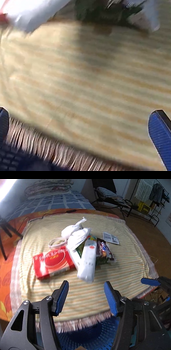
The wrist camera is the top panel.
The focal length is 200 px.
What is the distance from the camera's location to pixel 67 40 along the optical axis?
0.794 ft

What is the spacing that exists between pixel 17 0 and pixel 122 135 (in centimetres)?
24.2

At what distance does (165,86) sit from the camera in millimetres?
191

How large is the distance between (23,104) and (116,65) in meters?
0.115

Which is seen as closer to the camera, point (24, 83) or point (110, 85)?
point (110, 85)

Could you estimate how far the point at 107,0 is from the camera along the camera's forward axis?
18.9 cm

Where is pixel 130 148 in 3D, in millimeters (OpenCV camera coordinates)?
(42, 60, 177)

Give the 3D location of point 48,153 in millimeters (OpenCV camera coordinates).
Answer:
(-38, 73, 199)

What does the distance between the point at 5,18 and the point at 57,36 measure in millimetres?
101

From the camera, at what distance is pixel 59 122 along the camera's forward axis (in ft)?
0.672

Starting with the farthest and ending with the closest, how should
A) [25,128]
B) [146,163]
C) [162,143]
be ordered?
[25,128]
[146,163]
[162,143]

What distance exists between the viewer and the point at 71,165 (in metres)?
0.189

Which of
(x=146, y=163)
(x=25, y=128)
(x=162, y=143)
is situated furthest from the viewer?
(x=25, y=128)

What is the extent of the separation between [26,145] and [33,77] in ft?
0.269

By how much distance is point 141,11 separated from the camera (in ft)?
0.643

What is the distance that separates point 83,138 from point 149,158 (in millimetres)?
67

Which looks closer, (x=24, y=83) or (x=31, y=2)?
(x=31, y=2)

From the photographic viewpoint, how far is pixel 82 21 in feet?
0.811

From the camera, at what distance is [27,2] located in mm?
191

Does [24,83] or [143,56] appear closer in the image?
[143,56]

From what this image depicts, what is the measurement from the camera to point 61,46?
0.241m

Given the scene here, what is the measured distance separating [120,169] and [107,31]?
15.5 centimetres

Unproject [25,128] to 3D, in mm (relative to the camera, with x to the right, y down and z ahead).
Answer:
(-67, 50, 216)
